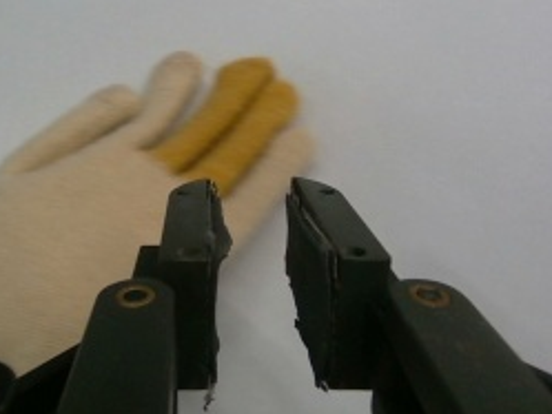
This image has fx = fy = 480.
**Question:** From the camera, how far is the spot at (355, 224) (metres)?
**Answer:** 0.088

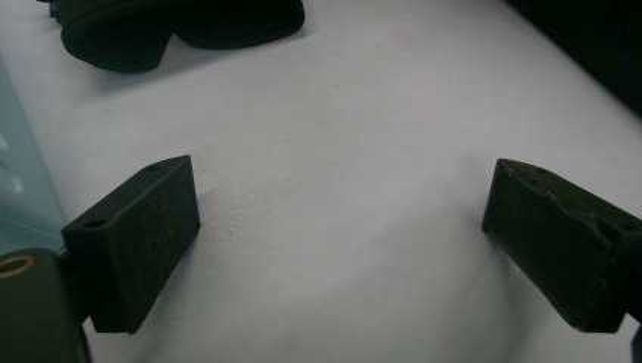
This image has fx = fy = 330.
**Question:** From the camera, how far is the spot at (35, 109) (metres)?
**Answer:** 0.113

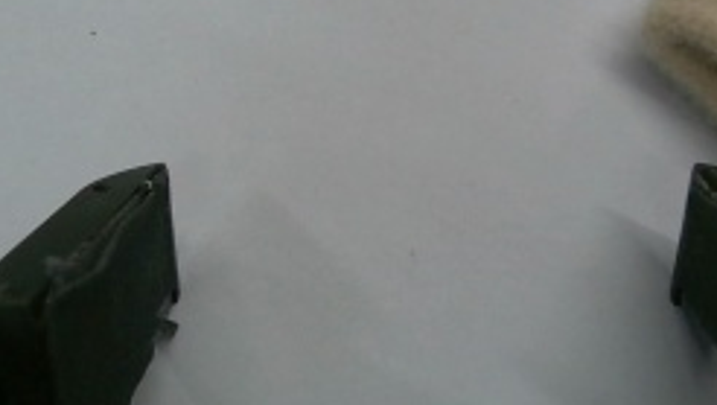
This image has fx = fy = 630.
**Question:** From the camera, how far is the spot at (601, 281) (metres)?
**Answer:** 0.104

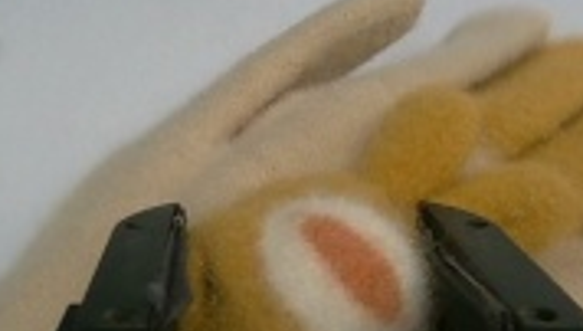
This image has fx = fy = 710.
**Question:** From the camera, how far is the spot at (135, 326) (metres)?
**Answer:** 0.071

